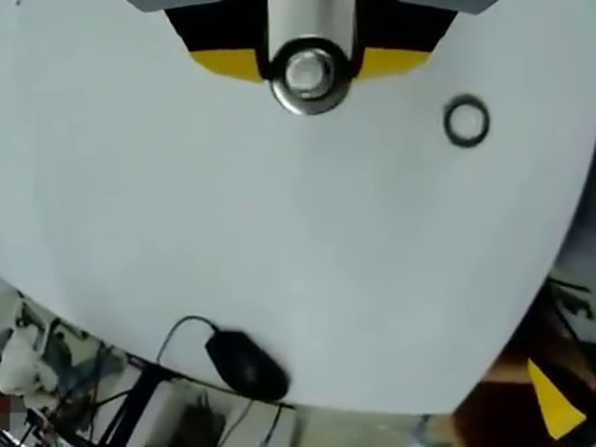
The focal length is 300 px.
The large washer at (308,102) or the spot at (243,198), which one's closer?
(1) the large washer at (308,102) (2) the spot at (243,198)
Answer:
(1)
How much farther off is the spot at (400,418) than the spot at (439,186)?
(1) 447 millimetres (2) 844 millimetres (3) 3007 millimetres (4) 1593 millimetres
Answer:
(4)
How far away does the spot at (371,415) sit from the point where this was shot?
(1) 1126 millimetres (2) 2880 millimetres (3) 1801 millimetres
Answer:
(3)
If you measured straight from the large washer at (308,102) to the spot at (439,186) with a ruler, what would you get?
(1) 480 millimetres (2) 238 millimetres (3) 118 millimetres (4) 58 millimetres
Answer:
(3)
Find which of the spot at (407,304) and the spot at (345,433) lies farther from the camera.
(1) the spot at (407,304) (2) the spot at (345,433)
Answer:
(2)
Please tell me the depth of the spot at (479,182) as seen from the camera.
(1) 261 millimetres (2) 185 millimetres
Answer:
(2)
